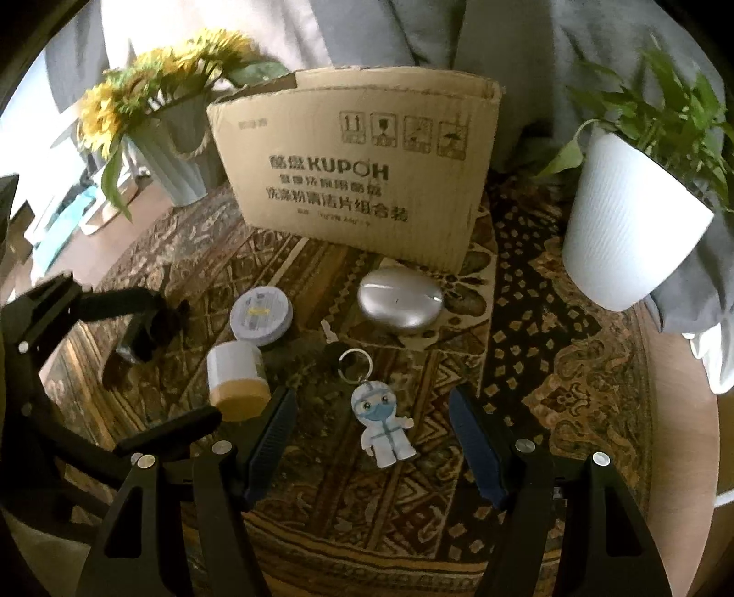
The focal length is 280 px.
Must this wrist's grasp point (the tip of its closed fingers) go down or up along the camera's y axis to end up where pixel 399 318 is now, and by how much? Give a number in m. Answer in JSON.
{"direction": "up", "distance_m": 0.034}

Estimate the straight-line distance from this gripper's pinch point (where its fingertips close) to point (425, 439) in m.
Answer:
0.06

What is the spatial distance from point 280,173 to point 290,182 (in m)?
0.01

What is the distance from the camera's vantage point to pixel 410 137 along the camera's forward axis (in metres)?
0.15

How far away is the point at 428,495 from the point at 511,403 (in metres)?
0.08

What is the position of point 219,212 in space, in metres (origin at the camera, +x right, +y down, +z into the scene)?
(-0.199, -0.134, 0.314)

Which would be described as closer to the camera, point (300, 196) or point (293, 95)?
point (293, 95)

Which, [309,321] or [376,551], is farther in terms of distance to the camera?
[309,321]

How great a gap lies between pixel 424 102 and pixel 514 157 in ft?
0.78

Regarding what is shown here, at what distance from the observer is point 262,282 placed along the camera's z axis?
238 mm

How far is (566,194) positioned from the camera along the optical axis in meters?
0.28

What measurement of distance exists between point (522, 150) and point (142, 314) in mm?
453

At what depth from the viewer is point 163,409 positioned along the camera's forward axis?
6.61 inches

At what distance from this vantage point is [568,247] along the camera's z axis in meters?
0.23

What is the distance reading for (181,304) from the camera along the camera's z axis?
0.703 feet

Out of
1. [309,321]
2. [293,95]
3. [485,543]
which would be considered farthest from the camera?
[309,321]

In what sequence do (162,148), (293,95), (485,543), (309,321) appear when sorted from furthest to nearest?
(162,148)
(309,321)
(293,95)
(485,543)

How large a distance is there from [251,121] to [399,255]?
16.9 centimetres

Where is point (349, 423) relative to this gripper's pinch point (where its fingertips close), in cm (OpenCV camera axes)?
(-1.5, 3.1, 3.8)

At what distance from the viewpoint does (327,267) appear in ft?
0.80

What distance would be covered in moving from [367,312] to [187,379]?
0.498 ft

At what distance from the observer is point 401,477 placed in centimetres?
14.6

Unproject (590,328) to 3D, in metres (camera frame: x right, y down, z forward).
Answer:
(0.195, 0.012, 0.195)

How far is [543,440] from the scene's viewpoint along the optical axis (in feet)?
0.49

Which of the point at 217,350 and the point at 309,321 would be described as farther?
the point at 309,321

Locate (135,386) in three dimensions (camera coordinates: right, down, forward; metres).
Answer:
(-0.207, 0.063, 0.178)

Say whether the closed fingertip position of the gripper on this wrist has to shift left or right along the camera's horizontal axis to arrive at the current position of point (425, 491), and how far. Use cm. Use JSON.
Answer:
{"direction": "right", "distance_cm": 3.0}
